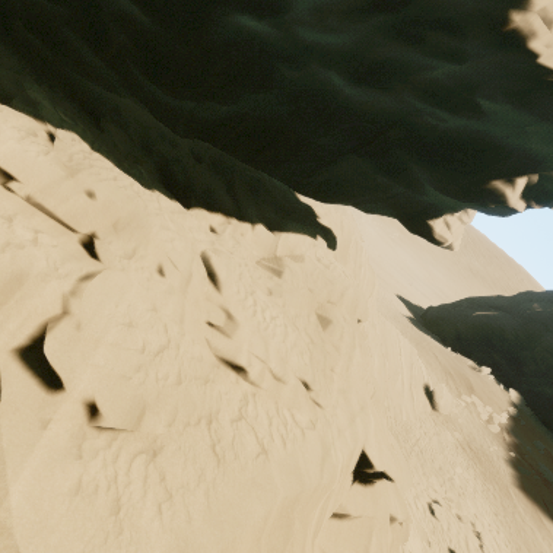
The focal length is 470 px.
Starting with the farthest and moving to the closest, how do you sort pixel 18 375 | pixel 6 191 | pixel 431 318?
pixel 431 318
pixel 6 191
pixel 18 375

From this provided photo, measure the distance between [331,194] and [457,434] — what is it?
19699mm

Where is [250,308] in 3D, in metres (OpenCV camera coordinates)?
(-0.58, 0.62, 10.26)

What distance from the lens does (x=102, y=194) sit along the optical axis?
28.1ft

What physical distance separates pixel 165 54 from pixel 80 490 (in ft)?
25.8

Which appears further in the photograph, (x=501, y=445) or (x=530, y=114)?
(x=501, y=445)

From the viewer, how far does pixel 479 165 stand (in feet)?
41.8

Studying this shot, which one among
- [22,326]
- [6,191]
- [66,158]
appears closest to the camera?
[22,326]

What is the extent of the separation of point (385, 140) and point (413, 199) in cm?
369

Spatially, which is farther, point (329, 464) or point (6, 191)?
point (329, 464)

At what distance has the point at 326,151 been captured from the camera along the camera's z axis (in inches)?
567

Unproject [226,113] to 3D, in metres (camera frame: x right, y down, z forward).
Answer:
(-1.41, -4.64, 12.57)

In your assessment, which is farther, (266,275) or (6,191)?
(266,275)

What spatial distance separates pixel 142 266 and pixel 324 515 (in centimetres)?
569

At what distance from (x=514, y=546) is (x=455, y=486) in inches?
126

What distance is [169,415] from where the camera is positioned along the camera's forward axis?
6777mm

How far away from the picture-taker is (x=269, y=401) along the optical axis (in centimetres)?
909

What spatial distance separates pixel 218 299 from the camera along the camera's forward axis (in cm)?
1005

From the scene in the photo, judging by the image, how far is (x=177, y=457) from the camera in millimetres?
6418

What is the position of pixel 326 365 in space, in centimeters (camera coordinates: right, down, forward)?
(113, 197, 1143)

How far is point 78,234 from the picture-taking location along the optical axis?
27.4ft

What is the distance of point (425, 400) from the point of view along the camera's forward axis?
31407mm

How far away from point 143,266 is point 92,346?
2.65 metres
